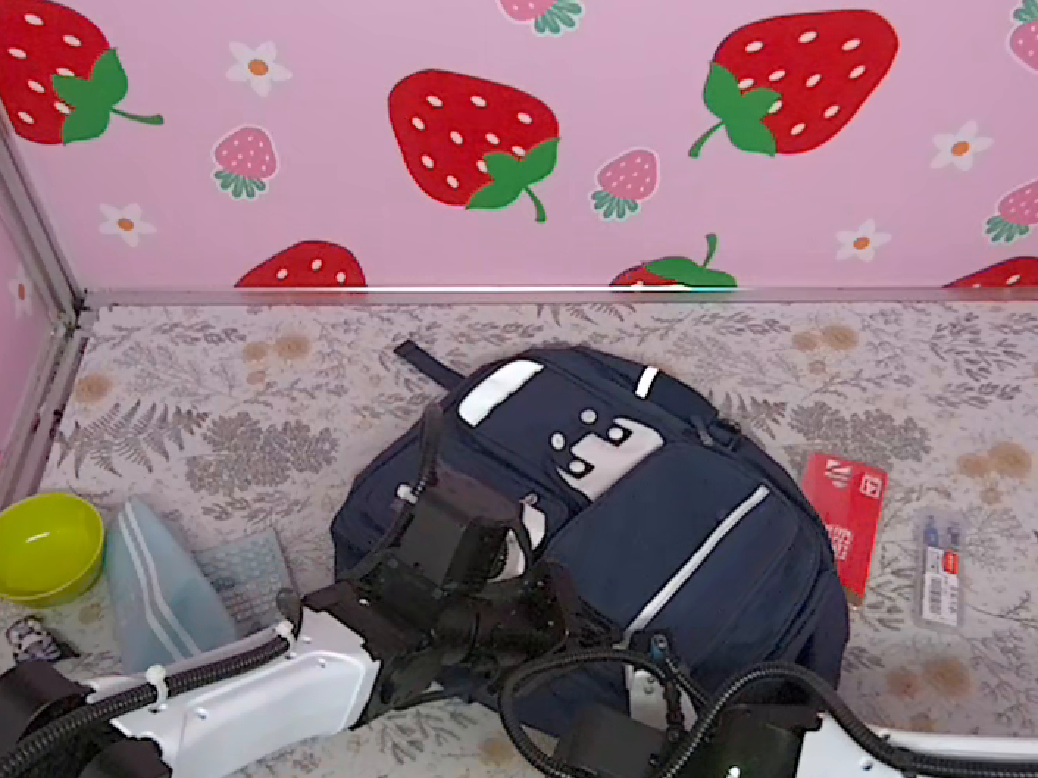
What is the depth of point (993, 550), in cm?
103.1
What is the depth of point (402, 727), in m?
0.917
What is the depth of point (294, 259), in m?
1.251
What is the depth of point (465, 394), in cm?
106.1
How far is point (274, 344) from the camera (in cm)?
120.2
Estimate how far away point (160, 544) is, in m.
0.963
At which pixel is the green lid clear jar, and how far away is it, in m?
(66, 550), 0.978 m
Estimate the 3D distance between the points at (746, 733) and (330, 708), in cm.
23.4
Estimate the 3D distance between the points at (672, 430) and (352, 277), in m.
0.443
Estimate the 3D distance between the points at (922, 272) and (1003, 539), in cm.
37.2
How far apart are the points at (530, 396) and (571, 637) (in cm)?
35.8
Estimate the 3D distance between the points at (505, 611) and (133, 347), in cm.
64.3
